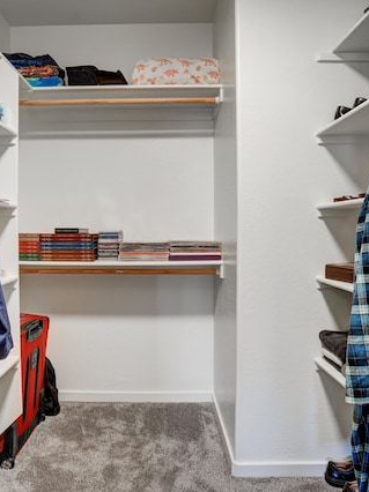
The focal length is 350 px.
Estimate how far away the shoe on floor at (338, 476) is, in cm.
158.9
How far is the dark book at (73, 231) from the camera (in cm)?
217.6
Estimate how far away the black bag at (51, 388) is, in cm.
222.3
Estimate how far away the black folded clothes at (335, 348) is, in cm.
153.4
